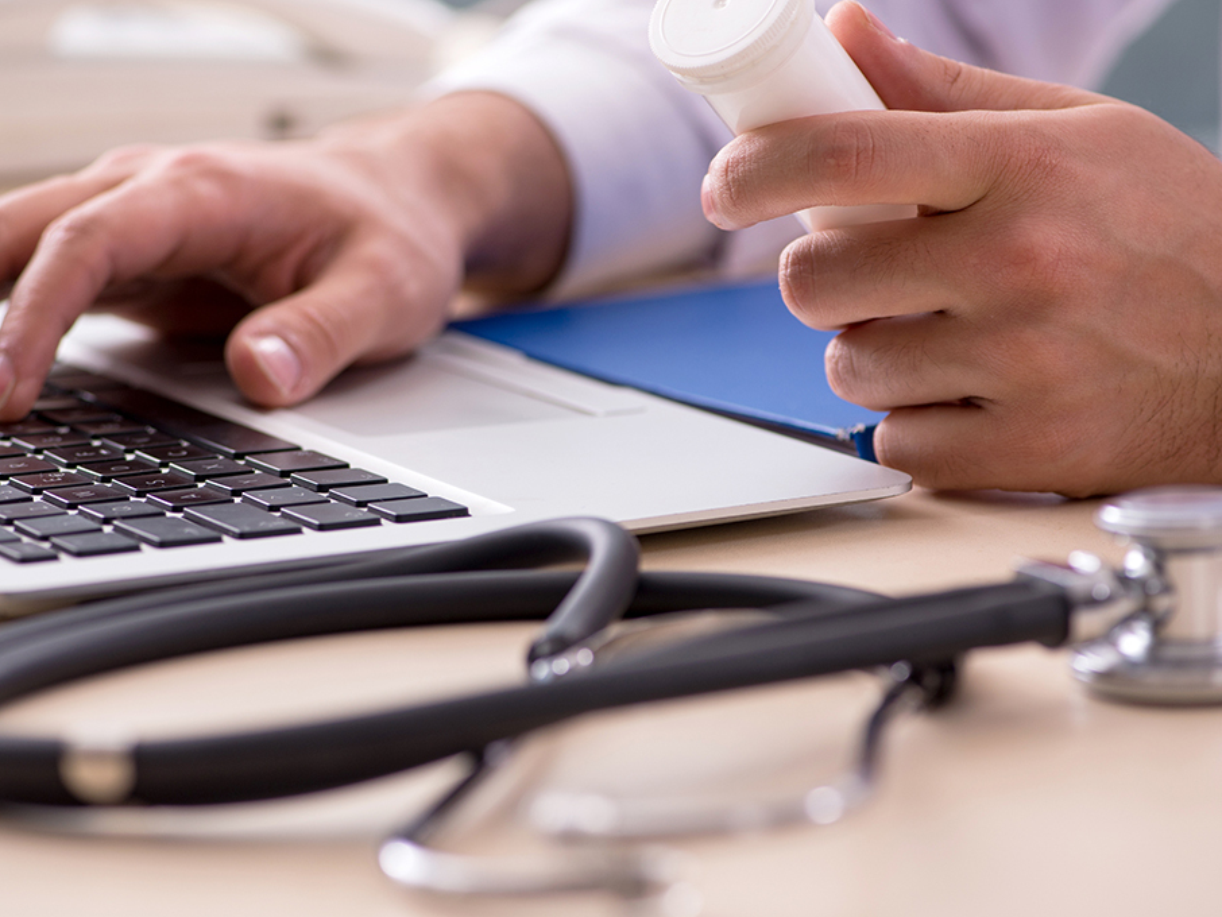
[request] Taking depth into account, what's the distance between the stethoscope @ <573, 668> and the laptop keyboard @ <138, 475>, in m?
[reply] 0.19 m
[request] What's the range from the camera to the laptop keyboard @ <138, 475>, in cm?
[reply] 65 cm
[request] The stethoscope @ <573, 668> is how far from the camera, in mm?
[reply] 498 mm
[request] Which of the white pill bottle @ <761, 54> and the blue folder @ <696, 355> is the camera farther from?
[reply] the blue folder
